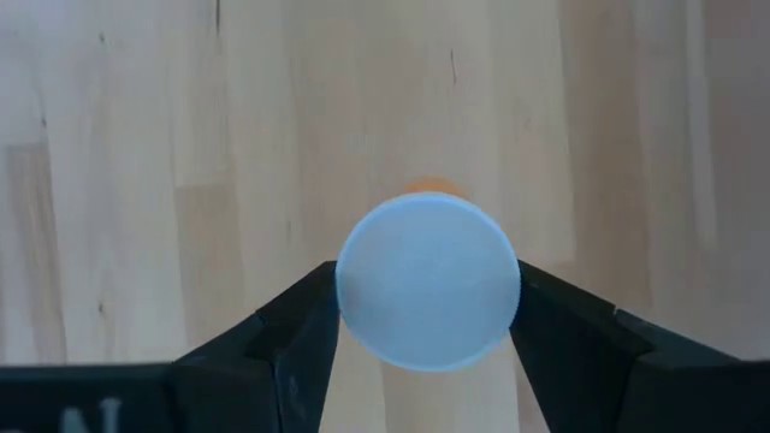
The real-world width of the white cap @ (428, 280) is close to 4.4cm.
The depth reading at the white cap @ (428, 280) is 9.0cm.
